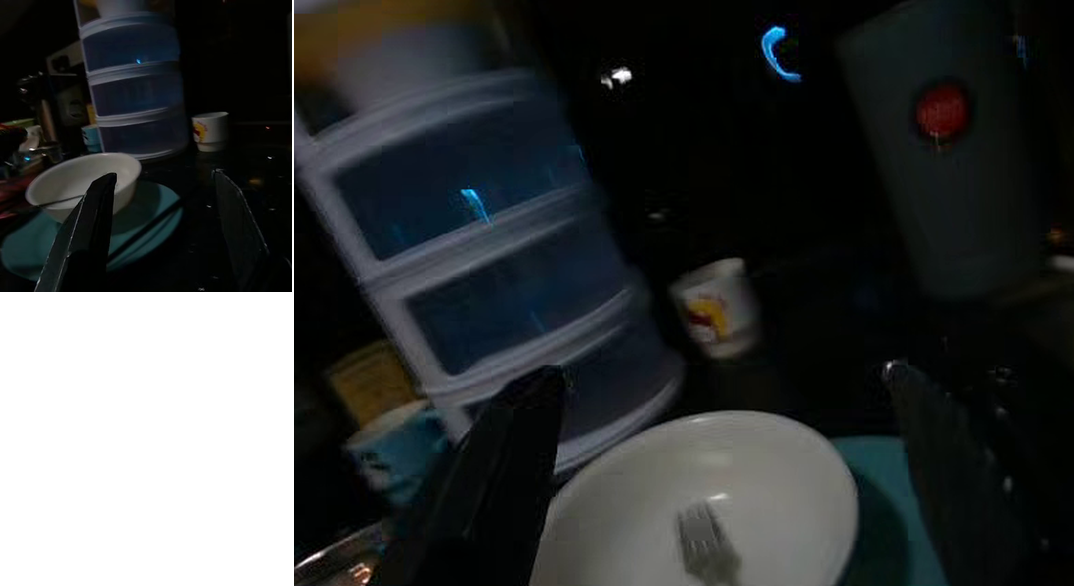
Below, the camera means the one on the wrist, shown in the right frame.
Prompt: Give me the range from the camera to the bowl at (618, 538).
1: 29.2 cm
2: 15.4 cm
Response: 1

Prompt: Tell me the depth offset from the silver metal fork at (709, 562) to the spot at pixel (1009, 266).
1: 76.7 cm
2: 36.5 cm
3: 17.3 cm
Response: 3

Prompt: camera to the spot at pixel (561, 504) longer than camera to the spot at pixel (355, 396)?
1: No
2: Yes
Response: 1

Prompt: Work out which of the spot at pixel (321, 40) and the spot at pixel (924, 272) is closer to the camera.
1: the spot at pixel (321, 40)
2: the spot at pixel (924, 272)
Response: 1

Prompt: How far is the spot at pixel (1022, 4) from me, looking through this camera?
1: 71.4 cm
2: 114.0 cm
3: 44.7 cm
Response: 3

